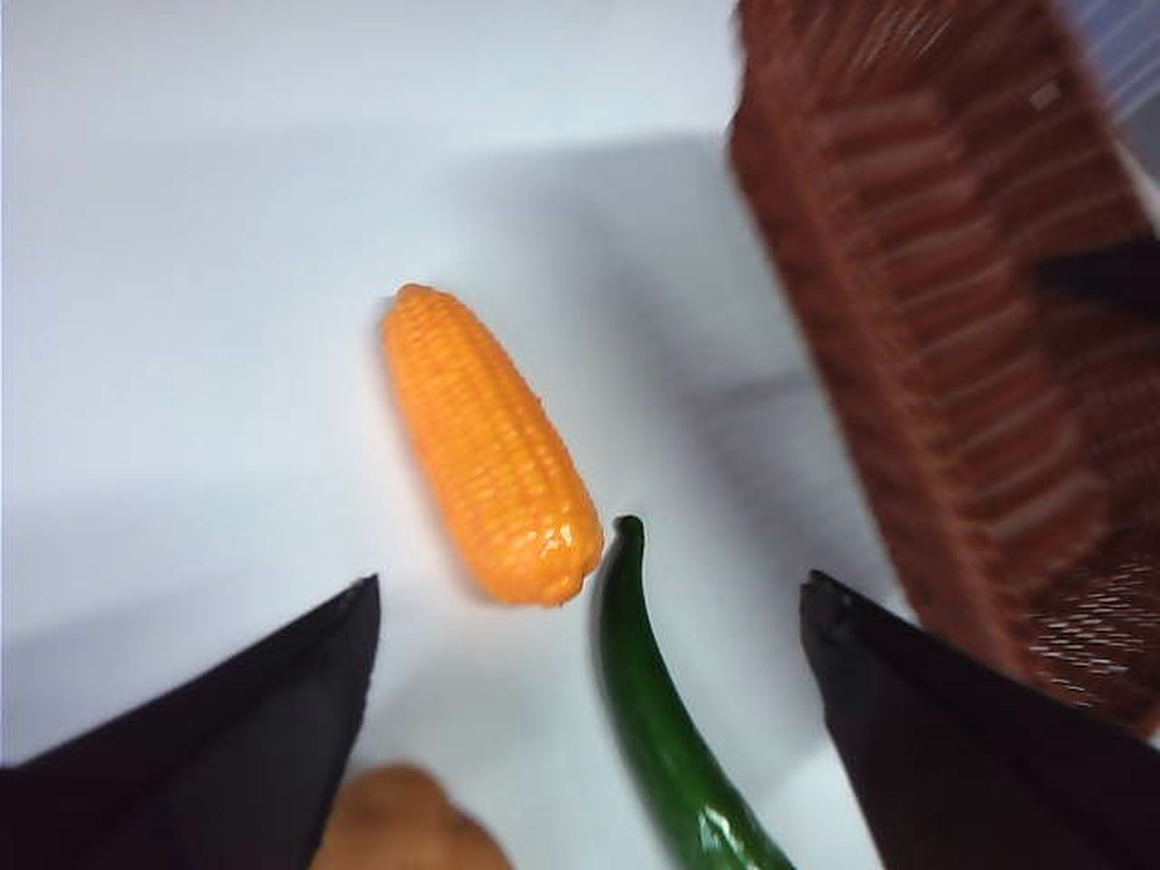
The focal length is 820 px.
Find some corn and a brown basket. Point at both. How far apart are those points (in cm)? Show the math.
Corn: pixel (521, 521), depth: about 26.9 cm
Brown basket: pixel (925, 153), depth: about 36.1 cm
Difference in the image plane: about 22.6 cm
Depth difference = 36.1 - 26.9 = 9.2 cm
Distance = sqrt(difference in the image plane^2 + depth difference^2) = sqrt(22.6^2 + 9.2^2) = 24.4 cm
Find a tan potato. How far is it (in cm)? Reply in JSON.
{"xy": [392, 816], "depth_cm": 20.5}
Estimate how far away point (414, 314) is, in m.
0.309
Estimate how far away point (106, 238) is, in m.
0.307
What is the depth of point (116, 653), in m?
0.250
